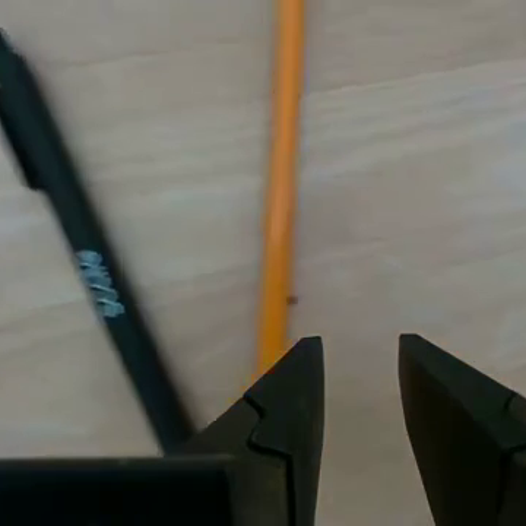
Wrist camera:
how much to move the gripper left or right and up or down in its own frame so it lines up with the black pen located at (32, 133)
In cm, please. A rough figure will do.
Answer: left: 9, then up: 5
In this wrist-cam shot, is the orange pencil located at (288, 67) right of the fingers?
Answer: Nope
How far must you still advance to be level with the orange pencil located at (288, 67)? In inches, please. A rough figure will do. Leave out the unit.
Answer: 2
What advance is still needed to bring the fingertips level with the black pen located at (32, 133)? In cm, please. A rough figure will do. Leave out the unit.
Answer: 4
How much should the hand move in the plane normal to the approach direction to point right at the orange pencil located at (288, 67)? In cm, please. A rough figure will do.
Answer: left: 2, then up: 6
